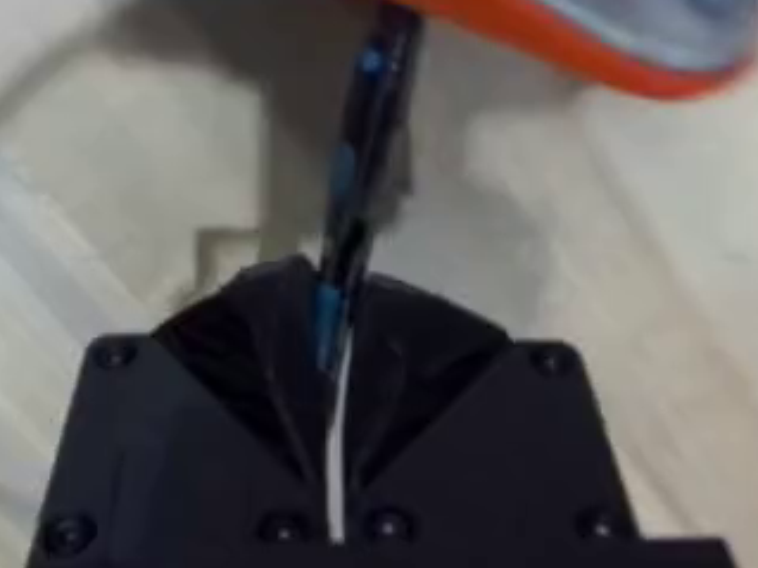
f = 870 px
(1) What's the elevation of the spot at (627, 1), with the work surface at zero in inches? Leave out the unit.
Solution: 2.1
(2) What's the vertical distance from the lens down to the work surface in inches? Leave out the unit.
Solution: 9.7
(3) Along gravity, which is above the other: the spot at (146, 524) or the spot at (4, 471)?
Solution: spot at (146, 524)
